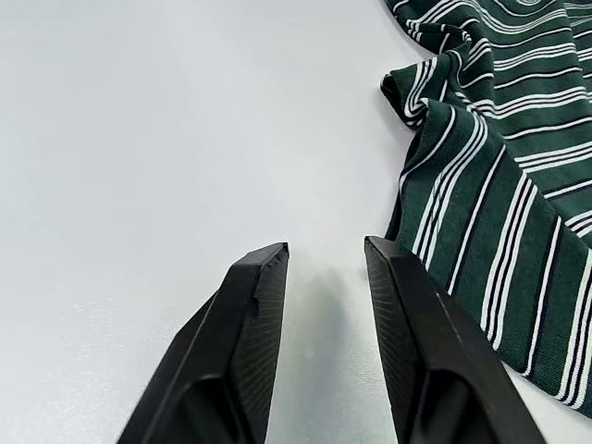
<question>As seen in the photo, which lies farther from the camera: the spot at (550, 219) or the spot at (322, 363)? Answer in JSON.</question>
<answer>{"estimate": "spot at (550, 219)"}</answer>
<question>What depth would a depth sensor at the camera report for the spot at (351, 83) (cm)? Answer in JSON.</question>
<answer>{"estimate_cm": 17.7}</answer>
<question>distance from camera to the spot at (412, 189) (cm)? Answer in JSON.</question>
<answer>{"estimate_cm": 15.0}</answer>
